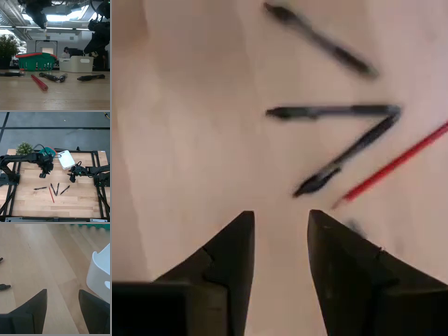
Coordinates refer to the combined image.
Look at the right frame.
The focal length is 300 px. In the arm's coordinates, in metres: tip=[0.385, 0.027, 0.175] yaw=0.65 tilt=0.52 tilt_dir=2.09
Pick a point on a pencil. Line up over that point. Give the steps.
Pencil: pixel (401, 158)
Where the gripper would land: (252, 223)
Gap right in the image ≈ 0.151 m
Gap up in the image ≈ 0.063 m
Image right, in the arm's axes = (cos(yaw), sin(yaw)) = (cos(0.65), sin(0.65)) = (0.796, 0.605)
Image up, in the arm's axes = (-sin(yaw), cos(yaw)) = (-0.605, 0.796)
Move = gap right × image right + gap up × image up = 0.151 × (0.796, 0.605) + 0.063 × (-0.605, 0.796) = (0.082, 0.142) m
New position = tip + move = (0.385, 0.027) + (0.082, 0.142) = (0.467, 0.169) m
Length of the move = √(0.082² + 0.142²) = 0.164 m
Already lined up (within 0.02 m)? 0.164 ≥ 0.02, so no
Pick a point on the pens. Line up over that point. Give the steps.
Pens: pixel (332, 112)
Where the gripper would land: (252, 223)
Gap right in the image ≈ 0.081 m
Gap up in the image ≈ 0.111 m
Image right, in the arm's axes = (cos(yaw), sin(yaw)) = (cos(0.65), sin(0.65)) = (0.796, 0.605)
Image up, in the arm's axes = (-sin(yaw), cos(yaw)) = (-0.605, 0.796)
Move = gap right × image right + gap up × image up = 0.081 × (0.796, 0.605) + 0.111 × (-0.605, 0.796) = (-0.003, 0.137) m
New position = tip + move = (0.385, 0.027) + (-0.003, 0.137) = (0.382, 0.164) m
Length of the move = √((-0.003)² + 0.137²) = 0.137 m
Already lined up (within 0.02 m)? 0.137 ≥ 0.02, so no
